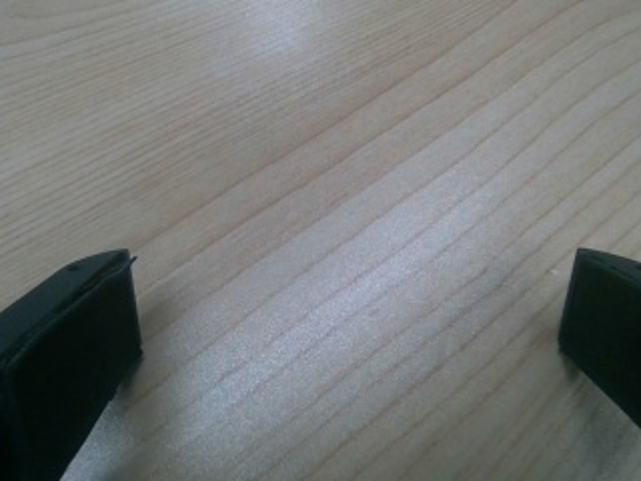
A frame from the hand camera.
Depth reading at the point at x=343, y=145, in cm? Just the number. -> 12.0
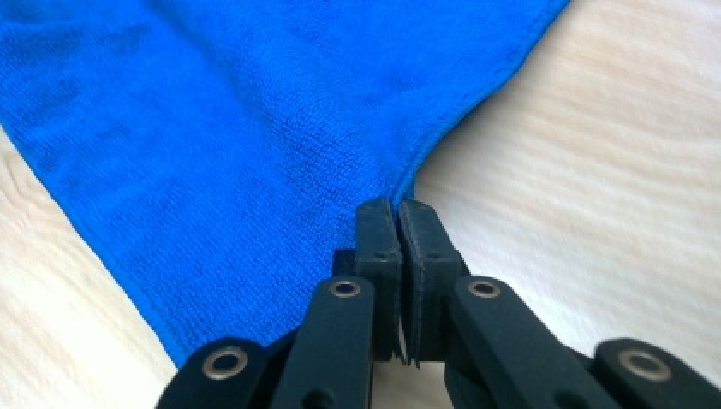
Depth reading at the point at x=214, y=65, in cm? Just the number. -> 17.5
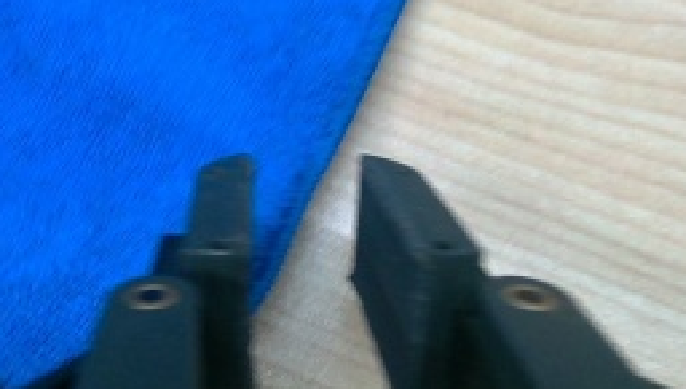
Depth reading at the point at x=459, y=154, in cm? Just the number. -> 14.2
